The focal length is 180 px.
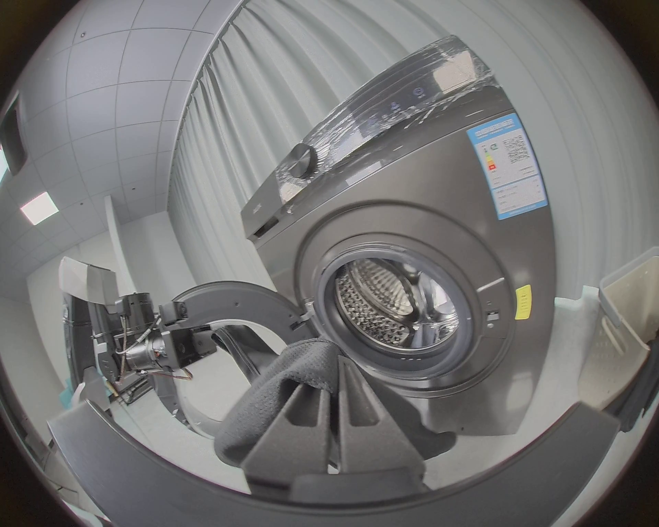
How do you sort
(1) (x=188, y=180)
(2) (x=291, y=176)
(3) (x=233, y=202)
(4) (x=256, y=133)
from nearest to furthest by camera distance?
(2) (x=291, y=176), (4) (x=256, y=133), (3) (x=233, y=202), (1) (x=188, y=180)

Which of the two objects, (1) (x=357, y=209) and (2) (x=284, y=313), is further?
(2) (x=284, y=313)

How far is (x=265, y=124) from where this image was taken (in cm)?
89.9

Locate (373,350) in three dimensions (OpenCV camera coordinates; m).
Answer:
(0.117, 0.236, 0.444)

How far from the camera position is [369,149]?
21.1 centimetres

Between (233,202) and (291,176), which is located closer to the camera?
(291,176)

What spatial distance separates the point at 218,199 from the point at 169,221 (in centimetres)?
317.3

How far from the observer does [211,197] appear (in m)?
1.586

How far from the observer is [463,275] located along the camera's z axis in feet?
0.711

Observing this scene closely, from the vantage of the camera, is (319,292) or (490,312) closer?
(490,312)

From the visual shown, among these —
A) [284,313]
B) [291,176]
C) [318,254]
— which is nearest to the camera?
[291,176]

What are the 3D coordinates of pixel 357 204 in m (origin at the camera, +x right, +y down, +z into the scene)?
(0.041, -0.089, 0.263)

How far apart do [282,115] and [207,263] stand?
2.340 m

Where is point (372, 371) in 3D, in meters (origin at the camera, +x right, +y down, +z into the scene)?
(0.109, 0.280, 0.411)

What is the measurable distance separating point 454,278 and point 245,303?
413 millimetres

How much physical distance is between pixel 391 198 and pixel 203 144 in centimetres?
214.1

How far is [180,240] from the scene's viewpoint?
10.316ft

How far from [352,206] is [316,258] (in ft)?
0.478

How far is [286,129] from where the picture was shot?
2.771ft

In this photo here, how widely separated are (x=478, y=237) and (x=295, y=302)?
0.422m

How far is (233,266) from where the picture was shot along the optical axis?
1771mm

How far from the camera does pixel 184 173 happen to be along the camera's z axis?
6.374 feet

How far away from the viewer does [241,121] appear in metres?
0.989
